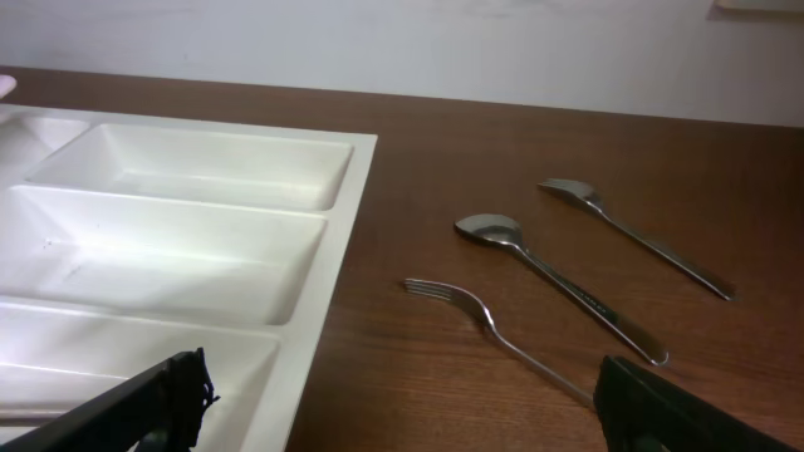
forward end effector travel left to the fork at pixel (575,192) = 12.0 inches.
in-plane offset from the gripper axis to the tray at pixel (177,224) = Left by 6.7 inches, then down by 2.3 inches.
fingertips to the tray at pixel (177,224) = 10.8 inches.
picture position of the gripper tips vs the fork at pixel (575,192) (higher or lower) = Lower.
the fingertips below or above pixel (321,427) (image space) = Above.
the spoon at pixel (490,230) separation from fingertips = 10.6 inches.
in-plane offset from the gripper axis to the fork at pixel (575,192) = Right by 6.8 inches, then down by 2.6 inches.
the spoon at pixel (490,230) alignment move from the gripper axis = Right by 3.1 inches, then down by 3.1 inches.
